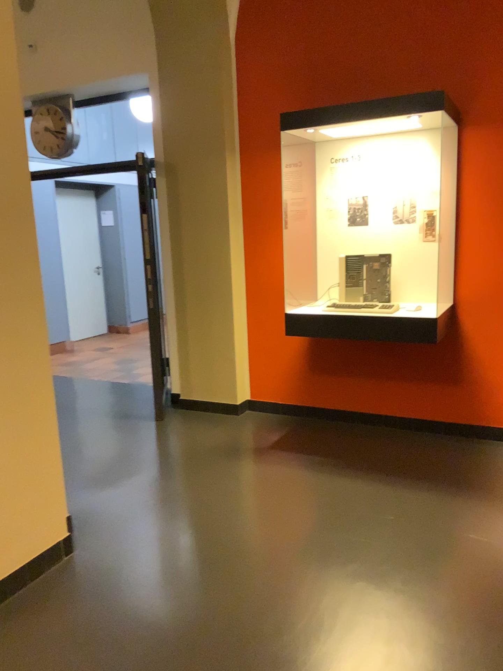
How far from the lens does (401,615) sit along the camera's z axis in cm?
203

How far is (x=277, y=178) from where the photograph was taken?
3998 mm

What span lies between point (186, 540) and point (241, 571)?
1.22 ft

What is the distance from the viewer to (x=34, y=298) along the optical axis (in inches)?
90.4

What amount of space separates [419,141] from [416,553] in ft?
7.88

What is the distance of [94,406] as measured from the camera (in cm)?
466

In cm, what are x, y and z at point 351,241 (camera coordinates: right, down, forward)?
(69, -59, 382)

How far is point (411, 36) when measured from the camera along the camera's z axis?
3445 millimetres

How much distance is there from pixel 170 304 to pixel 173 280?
0.19 meters

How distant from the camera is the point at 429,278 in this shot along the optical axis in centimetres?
363

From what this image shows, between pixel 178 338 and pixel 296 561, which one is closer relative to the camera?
pixel 296 561

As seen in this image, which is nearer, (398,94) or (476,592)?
(476,592)

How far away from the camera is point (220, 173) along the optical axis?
4.05 metres

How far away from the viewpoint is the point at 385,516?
107 inches

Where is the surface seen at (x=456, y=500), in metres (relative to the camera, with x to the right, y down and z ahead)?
(1.04, 0.88, 2.84)

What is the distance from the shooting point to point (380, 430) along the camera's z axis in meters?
3.85

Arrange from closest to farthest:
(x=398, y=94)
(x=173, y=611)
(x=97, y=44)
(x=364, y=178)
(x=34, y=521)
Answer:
(x=173, y=611) < (x=34, y=521) < (x=398, y=94) < (x=364, y=178) < (x=97, y=44)

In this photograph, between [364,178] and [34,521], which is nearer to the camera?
[34,521]

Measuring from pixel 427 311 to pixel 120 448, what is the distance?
216cm

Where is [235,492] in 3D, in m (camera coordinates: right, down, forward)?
(-0.08, 0.90, 3.05)

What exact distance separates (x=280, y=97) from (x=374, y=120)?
968mm

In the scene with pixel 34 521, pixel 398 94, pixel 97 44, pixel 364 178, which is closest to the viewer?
pixel 34 521

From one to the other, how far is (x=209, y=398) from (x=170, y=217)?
145 centimetres
